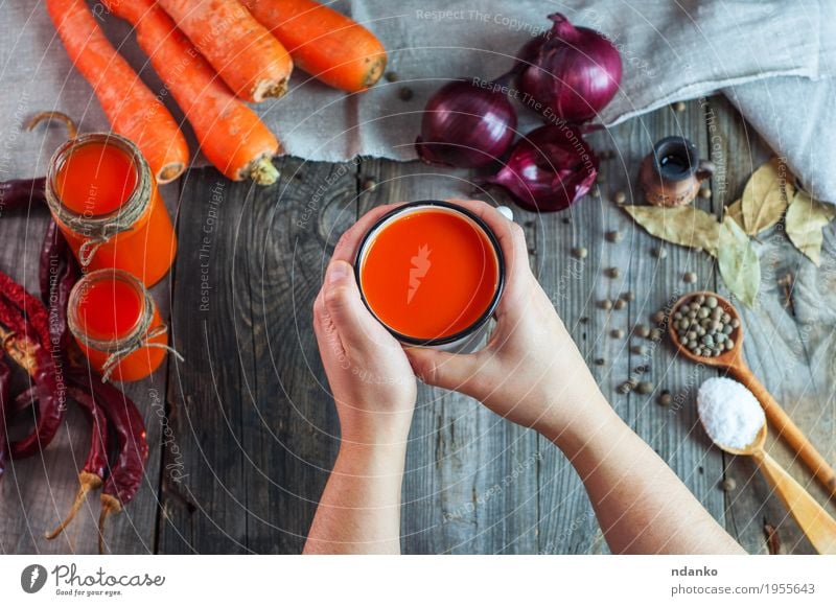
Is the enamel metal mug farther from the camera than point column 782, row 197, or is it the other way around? Of the enamel metal mug and point column 782, row 197, the one farther from the camera is point column 782, row 197.
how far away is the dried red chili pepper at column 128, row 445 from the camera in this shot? The scene depth at the dried red chili pepper at column 128, row 445 is 72.3 cm.
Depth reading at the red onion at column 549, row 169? The camera sees the red onion at column 549, row 169 at a depth of 75.4 cm.
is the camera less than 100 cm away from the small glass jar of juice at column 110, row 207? yes
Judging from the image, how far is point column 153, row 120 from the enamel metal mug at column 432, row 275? The segment joining point column 153, row 120 and the enamel metal mug at column 432, row 275 has a length of 22.3 cm.
